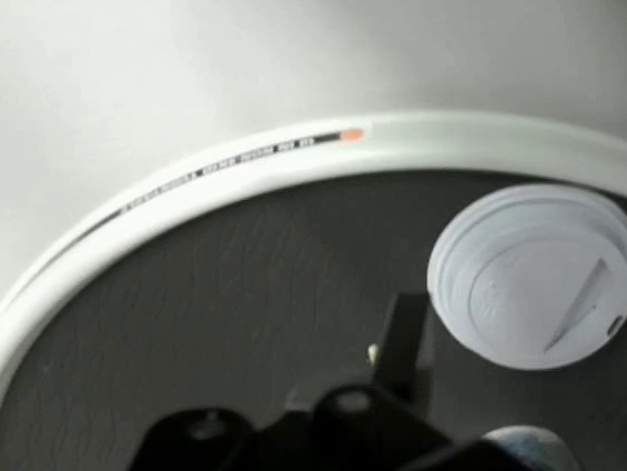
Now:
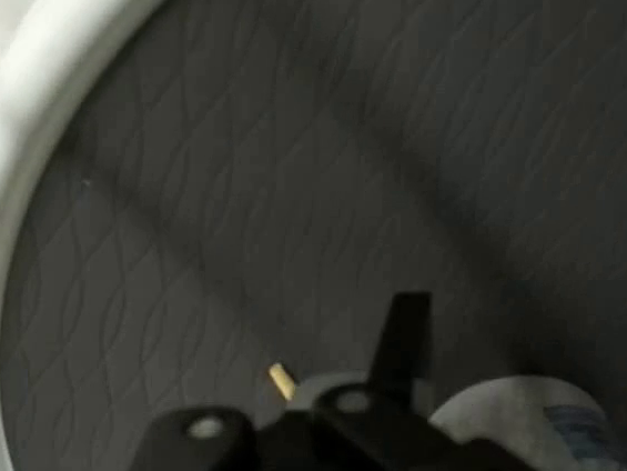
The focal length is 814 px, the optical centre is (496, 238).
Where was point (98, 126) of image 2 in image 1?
[51, 343]
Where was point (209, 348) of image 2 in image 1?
[118, 454]
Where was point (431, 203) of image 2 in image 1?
[244, 377]
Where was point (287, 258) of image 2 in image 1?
[163, 406]
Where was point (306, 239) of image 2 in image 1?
[173, 396]
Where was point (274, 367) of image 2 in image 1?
hidden
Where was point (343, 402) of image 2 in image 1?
on the gripper
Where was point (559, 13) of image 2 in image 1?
[304, 287]
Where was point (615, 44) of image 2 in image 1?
[338, 300]
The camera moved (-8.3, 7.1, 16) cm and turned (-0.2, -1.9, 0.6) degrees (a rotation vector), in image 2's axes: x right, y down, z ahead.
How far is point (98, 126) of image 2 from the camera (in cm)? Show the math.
In image 1: (51, 343)
Lens distortion: small
Corrected for the turn = (51, 343) rotated by (0.2, 1.9, -0.6) degrees = (87, 343)
Parallax in y = 343 − 126 = 217 px
Pixels from centre = 343 − 238 = 105 px
Depth = (focal length × move down − pixels from centre × move ahead) / parallax = (814 × 7.1 − 105 × 16) / 217 = (5779.4 − 1680) / 217 = 4099.4 / 217 = 18.9 cm
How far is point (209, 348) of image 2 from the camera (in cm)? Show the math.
In image 1: (118, 454)
Lens distortion: small
Corrected for the turn = (118, 454) rotated by (0.2, 1.9, -0.6) degrees = (153, 452)
Parallax in y = 452 − 348 = 104 px
Pixels from centre = 452 − 238 = 214 px
Depth = (focal length × move down − pixels from centre × move ahead) / parallax = (814 × 7.1 − 214 × 16) / 104 = (5779.4 − 3424) / 104 = 2355.4 / 104 = 22.6 cm
